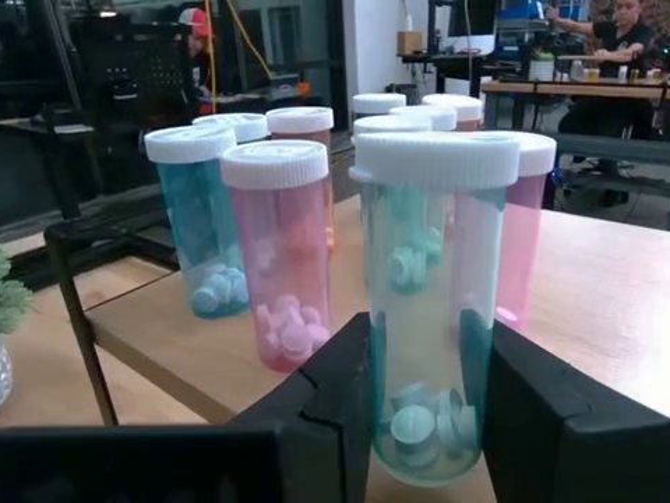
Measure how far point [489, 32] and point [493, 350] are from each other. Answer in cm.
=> Point [489, 32] and point [493, 350] sit about 357 cm from each other.
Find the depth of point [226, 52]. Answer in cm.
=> Point [226, 52] sits 354 cm from the camera.
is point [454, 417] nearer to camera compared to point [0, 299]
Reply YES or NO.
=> YES.
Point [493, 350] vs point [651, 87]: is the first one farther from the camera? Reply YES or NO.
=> NO.
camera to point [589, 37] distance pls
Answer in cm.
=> As far as I can tell, point [589, 37] is 288 cm from the camera.
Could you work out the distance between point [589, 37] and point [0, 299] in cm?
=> The vector from point [589, 37] to point [0, 299] has a length of 354 cm.
